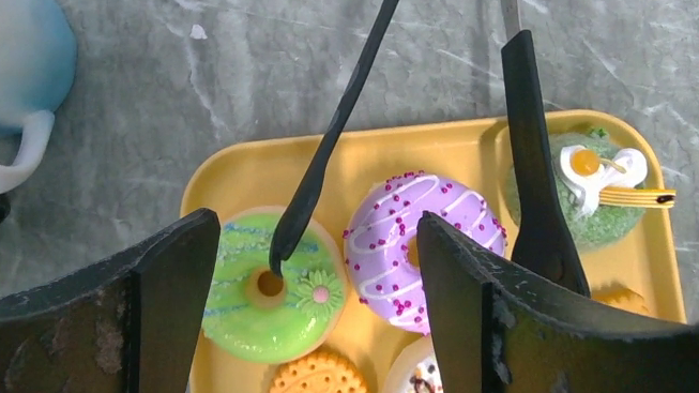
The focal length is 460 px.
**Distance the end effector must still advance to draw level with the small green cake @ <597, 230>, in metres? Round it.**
0.02 metres.

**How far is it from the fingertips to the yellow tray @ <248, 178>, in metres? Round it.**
0.09 metres.

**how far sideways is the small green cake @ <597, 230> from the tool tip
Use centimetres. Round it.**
12 centimetres right.

